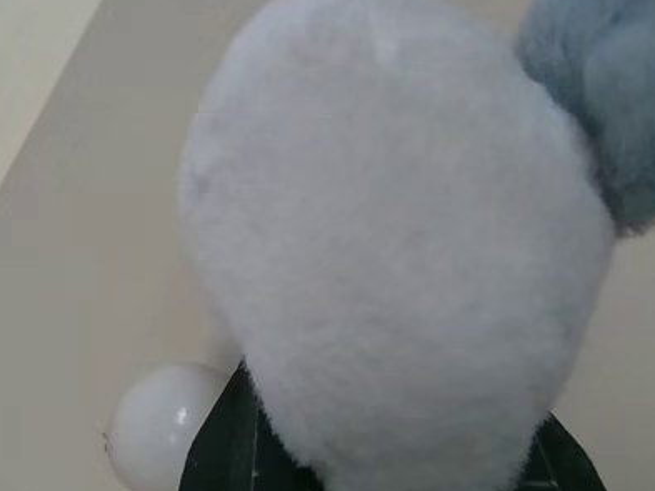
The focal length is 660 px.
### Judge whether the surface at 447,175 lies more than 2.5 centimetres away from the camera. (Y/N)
Y.

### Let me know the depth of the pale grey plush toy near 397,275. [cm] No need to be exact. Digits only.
6

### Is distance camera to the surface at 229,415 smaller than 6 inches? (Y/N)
Y.

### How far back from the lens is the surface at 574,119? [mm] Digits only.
69

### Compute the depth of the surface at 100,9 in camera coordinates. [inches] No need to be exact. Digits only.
15

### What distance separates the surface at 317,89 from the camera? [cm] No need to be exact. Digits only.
6

